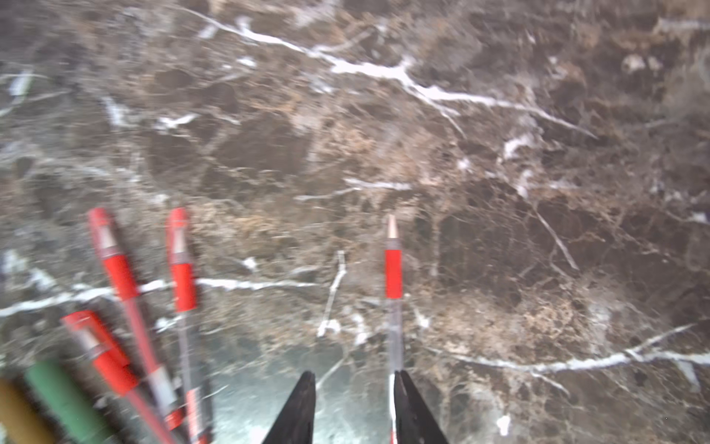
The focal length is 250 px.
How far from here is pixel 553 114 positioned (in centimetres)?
18.1

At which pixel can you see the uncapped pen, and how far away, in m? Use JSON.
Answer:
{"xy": [393, 277], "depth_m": 0.170}

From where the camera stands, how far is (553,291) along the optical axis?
6.56 inches

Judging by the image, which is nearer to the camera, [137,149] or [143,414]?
[143,414]

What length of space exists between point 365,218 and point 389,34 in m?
0.136

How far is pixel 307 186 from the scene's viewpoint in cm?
18.1

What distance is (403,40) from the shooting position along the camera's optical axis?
7.53 inches

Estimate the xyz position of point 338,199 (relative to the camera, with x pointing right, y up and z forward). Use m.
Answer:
(-0.009, 0.015, 0.179)

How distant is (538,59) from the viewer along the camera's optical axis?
0.186 m

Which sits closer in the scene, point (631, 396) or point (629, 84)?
point (631, 396)

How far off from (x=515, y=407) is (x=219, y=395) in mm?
194

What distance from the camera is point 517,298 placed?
16.7 cm

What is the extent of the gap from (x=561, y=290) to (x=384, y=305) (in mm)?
120

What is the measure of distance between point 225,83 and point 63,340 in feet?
0.680

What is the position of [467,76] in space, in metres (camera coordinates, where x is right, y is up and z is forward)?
(0.087, 0.102, 0.186)

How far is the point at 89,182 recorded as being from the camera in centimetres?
18.7

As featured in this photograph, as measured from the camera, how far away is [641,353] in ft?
0.527
